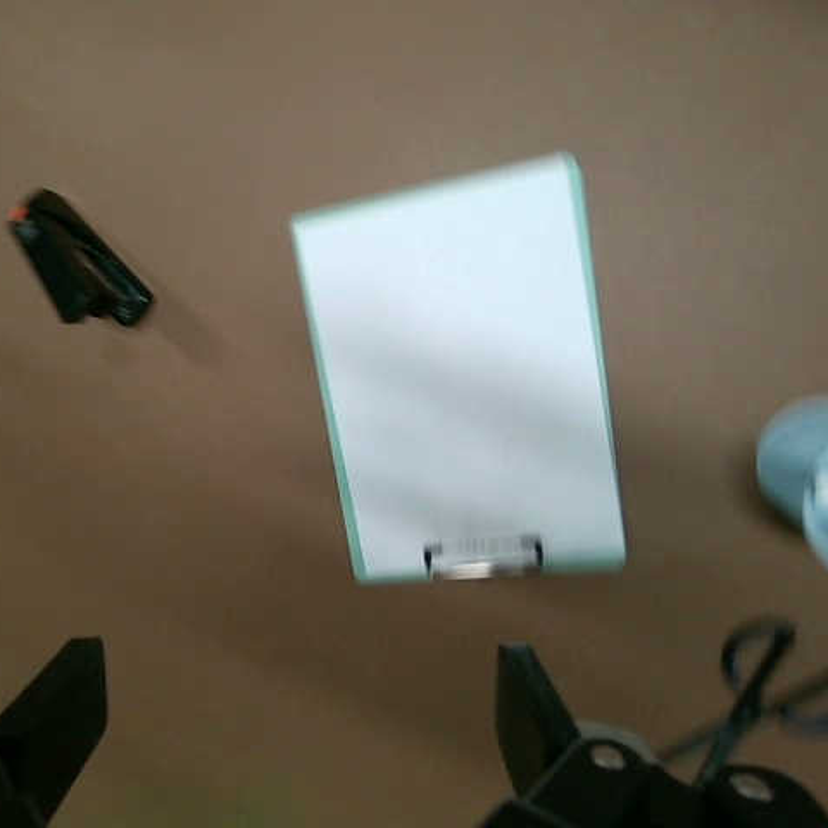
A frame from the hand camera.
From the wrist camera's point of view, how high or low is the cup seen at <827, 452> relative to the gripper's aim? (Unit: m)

0.012 up

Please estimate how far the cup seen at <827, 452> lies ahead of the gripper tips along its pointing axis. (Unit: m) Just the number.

0.228

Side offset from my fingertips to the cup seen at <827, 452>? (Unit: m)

0.295 right

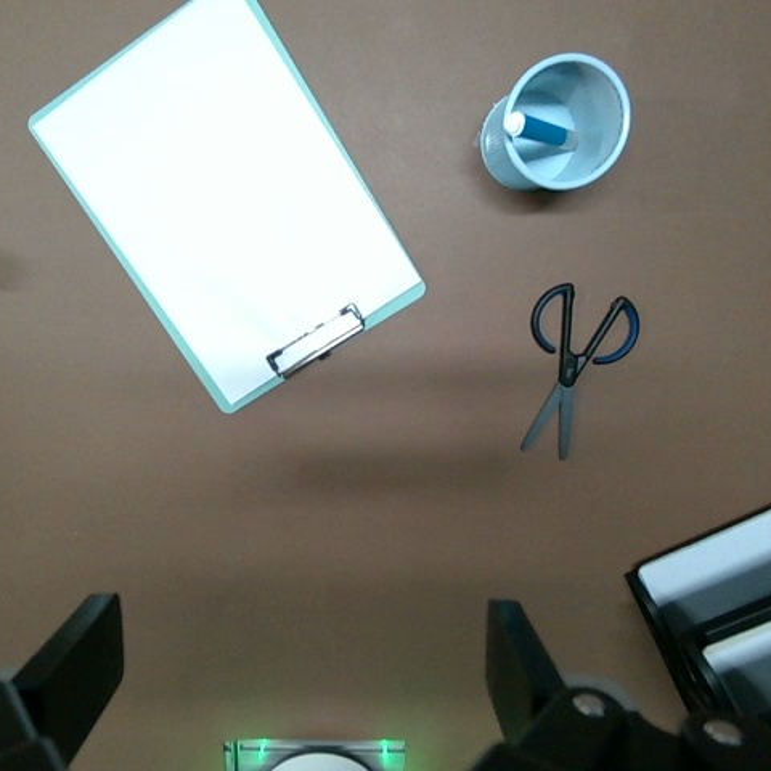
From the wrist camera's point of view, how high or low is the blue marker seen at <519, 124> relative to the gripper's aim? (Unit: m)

0.207 up

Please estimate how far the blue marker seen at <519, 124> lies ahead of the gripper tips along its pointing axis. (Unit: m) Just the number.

0.279

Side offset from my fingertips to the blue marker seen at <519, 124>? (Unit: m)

0.127 right

